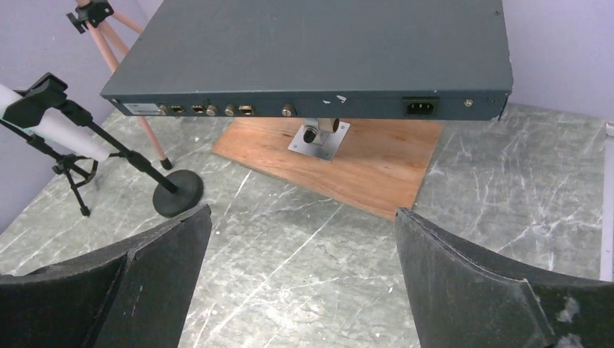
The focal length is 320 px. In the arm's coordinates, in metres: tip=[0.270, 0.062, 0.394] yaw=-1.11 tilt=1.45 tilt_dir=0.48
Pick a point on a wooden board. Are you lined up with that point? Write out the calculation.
Wooden board: at (371, 177)
Where the gripper would land if lowered vertically: (364, 324)
Error right in the image ~ 0.036 m
Error up in the image ~ 0.243 m
Image right, in the arm's axes = (cos(yaw), sin(yaw)) = (cos(-1.11), sin(-1.11)) = (0.445, -0.896)
Image up, in the arm's axes = (-sin(yaw), cos(yaw)) = (0.896, 0.445)
Move = error right * image right + error up * image up = 0.036 * (0.445, -0.896) + 0.243 * (0.896, 0.445) = (0.234, 0.076) m
New position = tip + move = (0.270, 0.062) + (0.234, 0.076) = (0.504, 0.138) m
Distance to move = sqrt(0.234**2 + 0.076**2) = 0.246 m
Lined up (within 0.02 m)? 0.246 >= 0.02, so no
